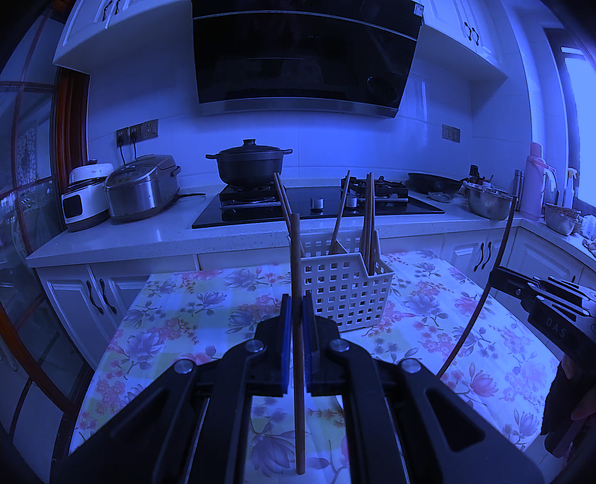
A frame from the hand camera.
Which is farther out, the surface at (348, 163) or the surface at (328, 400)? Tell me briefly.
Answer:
The surface at (348, 163), by depth.
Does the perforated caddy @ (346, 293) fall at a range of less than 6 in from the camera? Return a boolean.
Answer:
false
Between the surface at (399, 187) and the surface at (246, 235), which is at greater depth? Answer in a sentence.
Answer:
That would be the surface at (399, 187).
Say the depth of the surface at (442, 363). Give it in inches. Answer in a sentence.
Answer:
It's 10 in away.
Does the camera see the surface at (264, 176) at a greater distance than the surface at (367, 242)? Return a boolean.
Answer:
true
